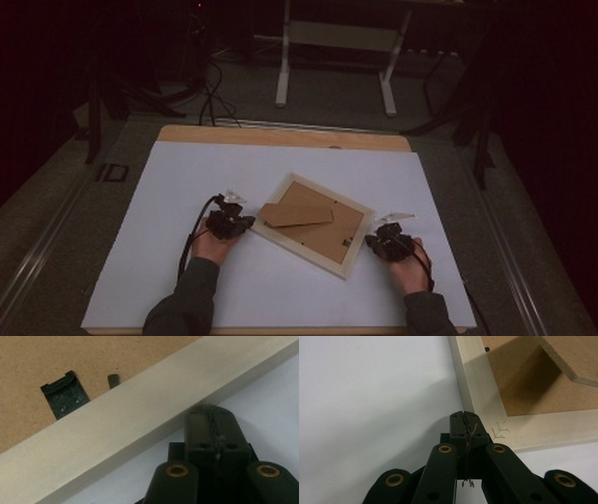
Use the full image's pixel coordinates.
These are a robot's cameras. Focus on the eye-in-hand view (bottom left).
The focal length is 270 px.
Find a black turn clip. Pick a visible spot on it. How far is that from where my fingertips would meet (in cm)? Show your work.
Where the fingertips would meet: pixel (201, 431), depth ≈ 11.2 cm
Black turn clip: pixel (63, 394), depth ≈ 11.8 cm
Forward = object depth − fingertip depth = 11.8 − 11.2 = 0.6 cm
Right of the fingertips ≈ -6.0 cm
Down from the fingertips ≈ -1.6 cm
Straight-line distance = √(forward² + right² + down²) = √(0.6² + (-6.0)² + (-1.6)²) = 6.2 cm
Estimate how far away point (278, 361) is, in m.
0.11
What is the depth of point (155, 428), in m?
0.10
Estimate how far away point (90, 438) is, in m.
0.10
